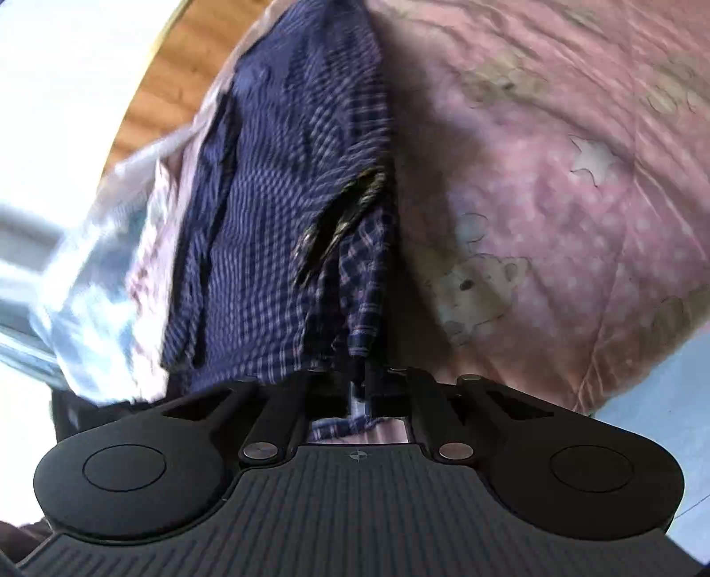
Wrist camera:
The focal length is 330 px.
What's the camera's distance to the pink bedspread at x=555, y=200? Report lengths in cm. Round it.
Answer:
~15 cm
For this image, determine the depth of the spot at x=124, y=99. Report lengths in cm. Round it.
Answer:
~51 cm
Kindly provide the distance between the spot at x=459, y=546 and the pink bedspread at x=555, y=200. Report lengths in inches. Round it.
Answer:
~7 in
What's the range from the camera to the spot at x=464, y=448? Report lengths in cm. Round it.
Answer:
~6 cm
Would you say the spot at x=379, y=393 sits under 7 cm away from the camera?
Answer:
no
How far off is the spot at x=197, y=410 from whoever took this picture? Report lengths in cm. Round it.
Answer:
~7 cm
